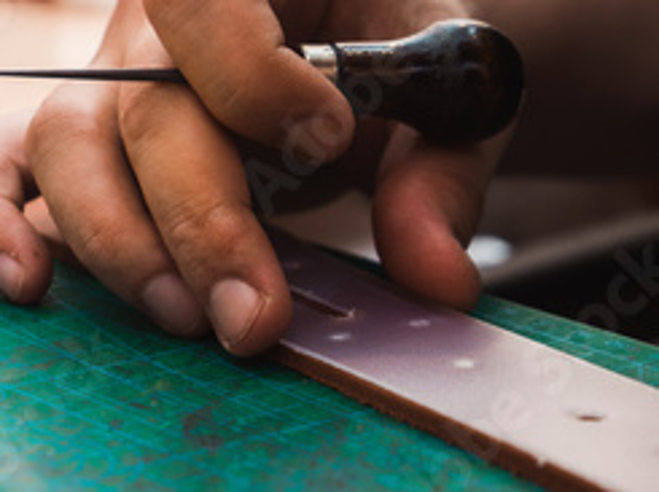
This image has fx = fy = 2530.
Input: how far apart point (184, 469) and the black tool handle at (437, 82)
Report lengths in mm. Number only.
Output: 137
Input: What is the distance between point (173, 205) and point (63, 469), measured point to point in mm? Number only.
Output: 86
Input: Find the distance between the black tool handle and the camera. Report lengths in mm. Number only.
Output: 605
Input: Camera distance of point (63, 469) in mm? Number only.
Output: 512
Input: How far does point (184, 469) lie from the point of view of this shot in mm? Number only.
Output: 515
